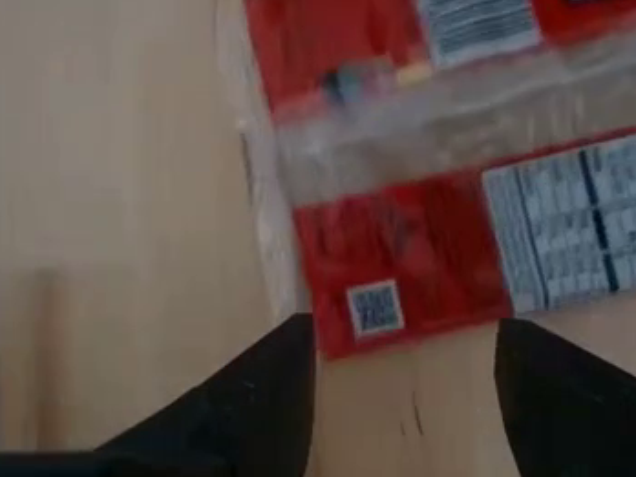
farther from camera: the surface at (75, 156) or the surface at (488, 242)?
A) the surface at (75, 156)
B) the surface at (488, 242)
A
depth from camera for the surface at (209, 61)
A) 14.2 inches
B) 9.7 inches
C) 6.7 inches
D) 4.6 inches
C
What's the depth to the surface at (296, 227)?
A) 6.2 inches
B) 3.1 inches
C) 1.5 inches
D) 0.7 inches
A
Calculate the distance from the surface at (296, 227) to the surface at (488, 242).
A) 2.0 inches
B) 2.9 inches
A
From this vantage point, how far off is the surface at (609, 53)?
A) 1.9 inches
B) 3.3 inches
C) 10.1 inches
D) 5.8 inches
D
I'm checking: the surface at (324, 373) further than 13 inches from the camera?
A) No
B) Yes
A
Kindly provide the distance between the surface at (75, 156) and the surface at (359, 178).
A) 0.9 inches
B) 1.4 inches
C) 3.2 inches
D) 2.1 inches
C
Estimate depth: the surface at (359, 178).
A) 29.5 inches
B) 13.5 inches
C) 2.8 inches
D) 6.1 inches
D
